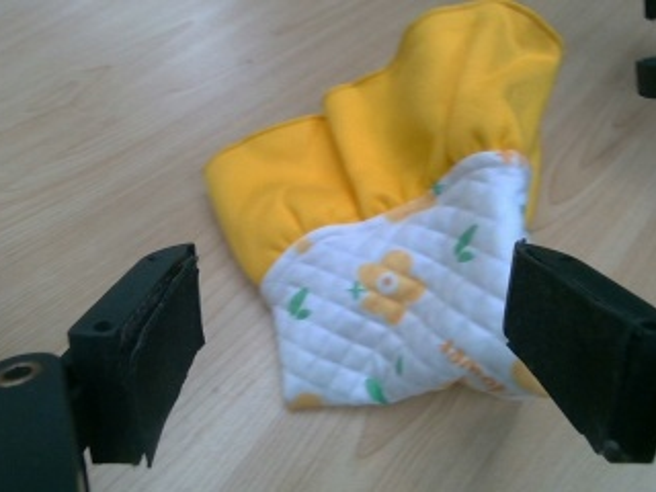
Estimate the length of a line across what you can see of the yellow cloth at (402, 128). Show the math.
Actual size ≈ 16.4 cm
Opposite edges: (210, 189), (552, 81)
Size in pixels = √((552 - 210)² + (189 - 81)²) = 359 px
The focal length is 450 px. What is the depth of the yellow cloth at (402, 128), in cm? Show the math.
Depth = focal length · actual size / size in pixels = 450 · 16.4 / 359 = 20.6 cm
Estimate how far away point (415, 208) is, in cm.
19.5
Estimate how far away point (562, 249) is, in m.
0.244
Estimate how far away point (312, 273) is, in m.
0.197
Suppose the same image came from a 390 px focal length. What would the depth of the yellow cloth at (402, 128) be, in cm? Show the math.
Depth = focal length · actual size / size in pixels = 390 · 16.4 / 359 = 17.8 cm
